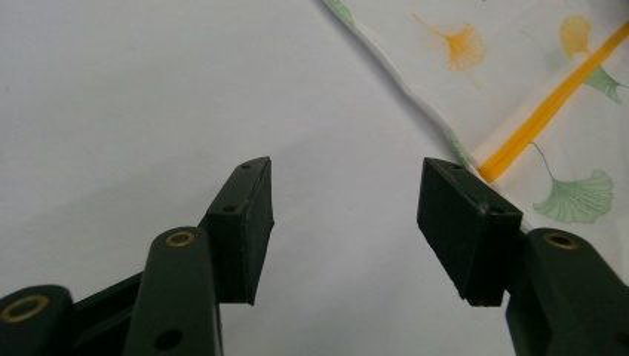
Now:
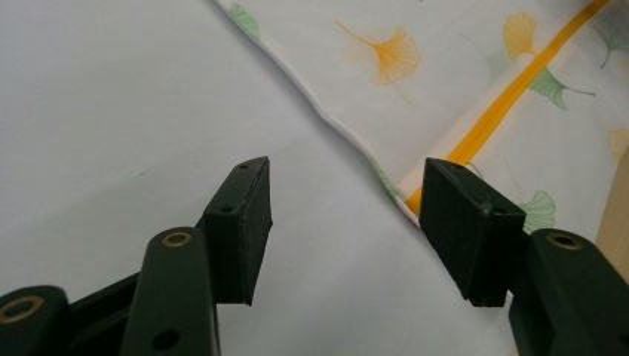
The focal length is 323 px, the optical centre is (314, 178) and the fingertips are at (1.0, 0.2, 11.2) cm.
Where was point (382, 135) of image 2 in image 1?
[456, 112]
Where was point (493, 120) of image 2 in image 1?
[551, 108]
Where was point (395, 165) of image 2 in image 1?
[469, 137]
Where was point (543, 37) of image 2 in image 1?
[597, 39]
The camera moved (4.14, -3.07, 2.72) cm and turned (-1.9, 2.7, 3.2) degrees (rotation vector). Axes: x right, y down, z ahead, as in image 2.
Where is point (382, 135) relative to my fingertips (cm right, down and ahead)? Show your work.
Same point in image 1: (456, 112)
Lens distortion: small
Corrected for the turn = (456, 112) rotated by (1.9, -2.7, -3.2) degrees = (435, 95)
Shift in x = 435 - 382 = 53 px
Pixels from centre = 435 - 314 = 121 px
Depth = (focal length · move right - pixels from centre · move ahead) / shift = (323 · 4.14 - 121 · 2.72) / 53 = (1337.22 - 329.12) / 53 = 1008.1 / 53 = 19.0 cm
Right of the camera = (x - centre x) · depth / focal length = (382 - 314) · 19.0 / 323 = 4.0 cm
Down from the camera = (y - centre y) · depth / focal length = (135 - 178) · 19.0 / 323 = -2.5 cm
Offset = (right, down, depth) - fingertips = (4.0, -2.5, 19.0) - (1.0, 0.2, 11.2) = (3.0, -2.7, 7.8) cm
Between the fingers? no
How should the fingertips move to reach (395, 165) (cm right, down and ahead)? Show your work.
Same point in image 1: (469, 137)
Lens distortion: small
Corrected for the turn = (469, 137) rotated by (1.9, -2.7, -3.2) degrees = (449, 119)
Shift in x = 449 - 395 = 54 px
Pixels from centre = 449 - 314 = 135 px
Depth = (focal length · move right - pixels from centre · move ahead) / shift = (323 · 4.14 - 135 · 2.72) / 54 = (1337.22 - 367.2) / 54 = 970.02 / 54 = 18.0 cm
Right of the camera = (x - centre x) · depth / focal length = (395 - 314) · 18.0 / 323 = 4.5 cm
Down from the camera = (y - centre y) · depth / focal length = (165 - 178) · 18.0 / 323 = -0.7 cm
Offset = (right, down, depth) - fingertips = (4.5, -0.7, 18.0) - (1.0, 0.2, 11.2) = (3.5, -0.9, 6.8) cm
Between the fingers? no
